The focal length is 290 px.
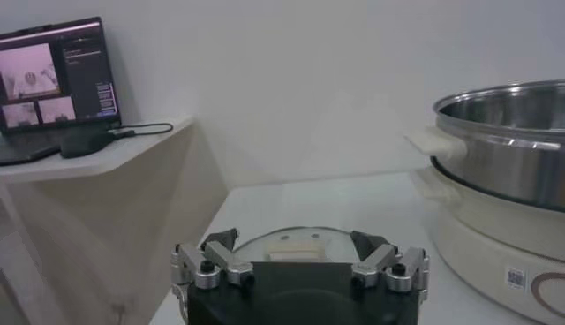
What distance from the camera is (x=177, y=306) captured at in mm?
429

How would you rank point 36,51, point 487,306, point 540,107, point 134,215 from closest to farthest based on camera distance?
point 487,306 < point 540,107 < point 36,51 < point 134,215

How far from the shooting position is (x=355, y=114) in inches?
27.71

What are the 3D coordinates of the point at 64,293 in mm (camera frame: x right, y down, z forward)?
(-776, 460, 1018)

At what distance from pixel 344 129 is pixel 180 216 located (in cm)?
53.3

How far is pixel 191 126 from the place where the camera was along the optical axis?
2.479ft

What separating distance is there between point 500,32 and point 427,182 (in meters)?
0.481

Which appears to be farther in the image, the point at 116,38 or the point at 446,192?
the point at 116,38

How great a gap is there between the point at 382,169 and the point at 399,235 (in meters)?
0.265

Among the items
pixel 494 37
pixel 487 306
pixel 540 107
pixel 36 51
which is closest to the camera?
pixel 487 306

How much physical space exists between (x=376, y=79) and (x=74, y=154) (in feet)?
2.048

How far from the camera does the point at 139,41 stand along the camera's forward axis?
69.9 centimetres

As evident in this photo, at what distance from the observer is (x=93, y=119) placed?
71.4 cm

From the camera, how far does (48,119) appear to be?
2.389 ft

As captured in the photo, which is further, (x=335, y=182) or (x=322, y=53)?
(x=335, y=182)

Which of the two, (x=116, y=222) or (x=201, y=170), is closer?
(x=201, y=170)

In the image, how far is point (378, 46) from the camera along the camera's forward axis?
0.653 meters

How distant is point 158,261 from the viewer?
0.920 m

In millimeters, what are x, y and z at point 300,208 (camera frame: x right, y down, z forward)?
(36, 98, 635)

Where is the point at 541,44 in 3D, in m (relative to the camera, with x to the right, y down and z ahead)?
(0.558, -0.257, 0.623)

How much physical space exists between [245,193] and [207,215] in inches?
6.76

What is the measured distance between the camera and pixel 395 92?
2.231ft

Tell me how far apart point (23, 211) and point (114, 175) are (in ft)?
1.216
